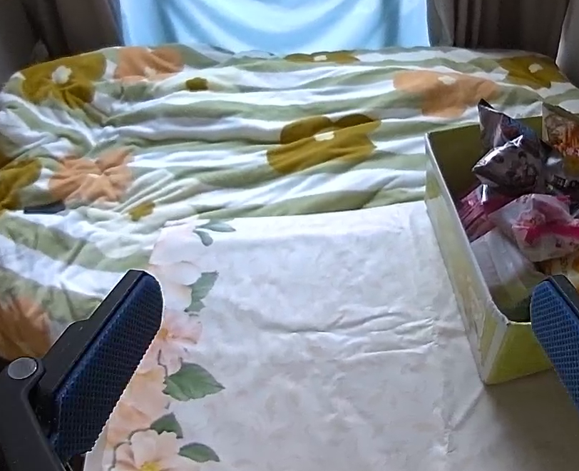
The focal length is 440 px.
Looking at this photo, what's the depth of the spot at pixel (142, 71)? Use inches. The spot at pixel (142, 71) lies at roughly 52.7 inches from the camera.
Looking at this photo, what's the depth of the spot at pixel (573, 220)? Use inches. The spot at pixel (573, 220) lies at roughly 14.2 inches from the camera.
Looking at this photo, what's the depth of the spot at pixel (124, 245)? Use inches. The spot at pixel (124, 245) lies at roughly 36.2 inches from the camera.
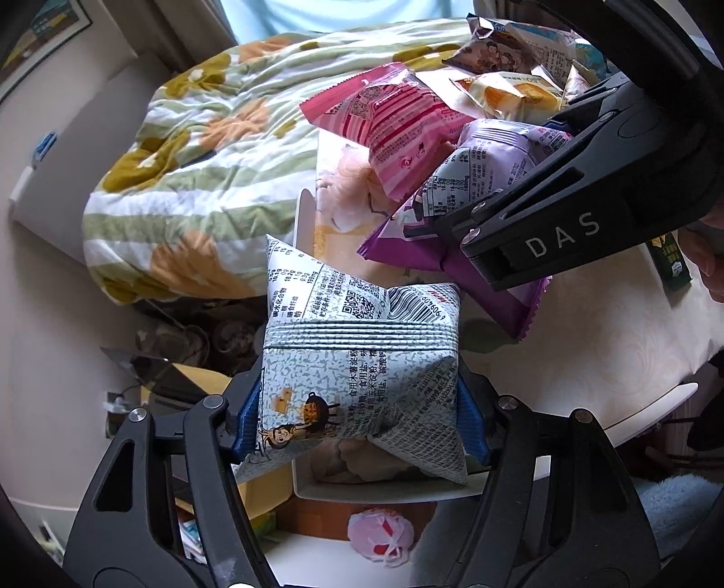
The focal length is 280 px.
Looking at this photo, what's the depth of the spot at pixel (231, 182)? Use inches. The spot at pixel (231, 182) lies at roughly 23.3 inches from the camera.
Looking at this photo, what's the depth of the spot at pixel (208, 97)? Use inches. The spot at pixel (208, 97) lies at roughly 29.5 inches from the camera.
Looking at this photo, what's the depth of the spot at pixel (179, 87)? Use inches. The spot at pixel (179, 87) lies at roughly 28.3 inches from the camera.
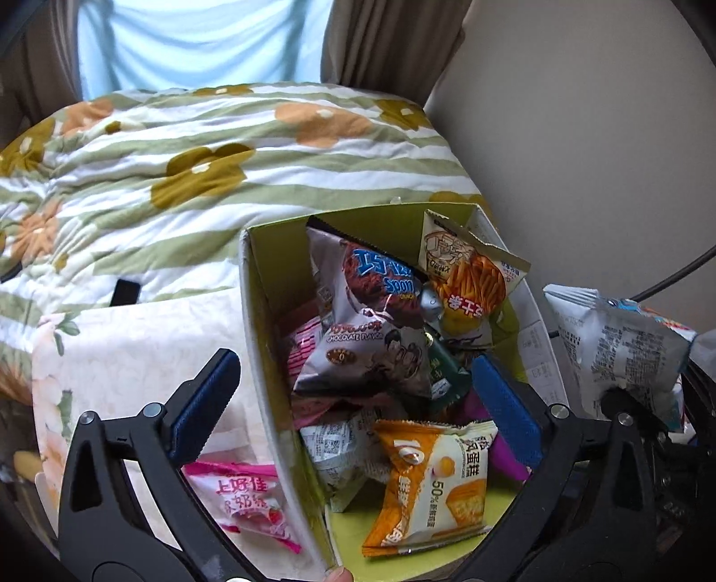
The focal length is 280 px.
Looking at this photo, what's the depth of the spot at pixel (416, 181)? Use inches. The spot at pixel (416, 181) lies at roughly 30.0 inches from the camera.
Looking at this photo, what's the depth of the spot at pixel (312, 181)? Use inches. The spot at pixel (312, 181) lies at roughly 26.4 inches from the camera.
Looking at this photo, what's the depth of the spot at pixel (243, 117)? Use inches. The spot at pixel (243, 117) lies at roughly 27.3 inches from the camera.
